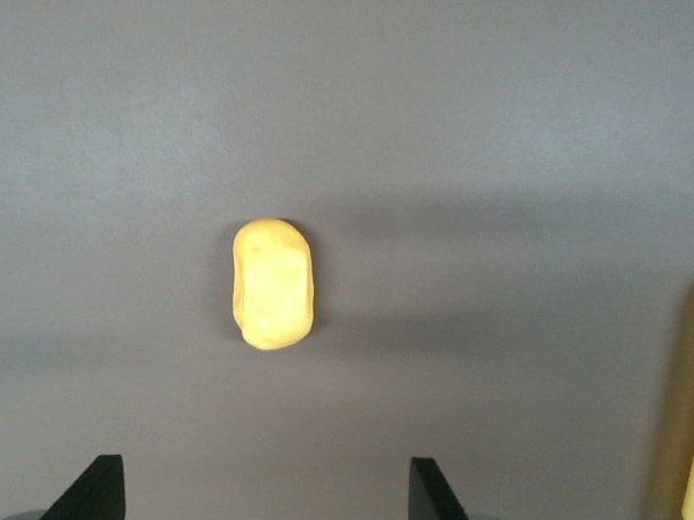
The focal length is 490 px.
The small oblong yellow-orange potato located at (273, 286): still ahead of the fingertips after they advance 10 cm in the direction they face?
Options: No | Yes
Yes
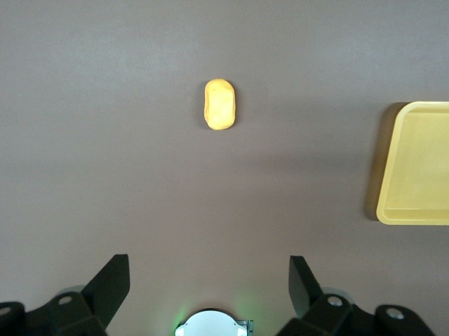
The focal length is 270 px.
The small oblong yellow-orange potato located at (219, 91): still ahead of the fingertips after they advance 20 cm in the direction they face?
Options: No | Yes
Yes
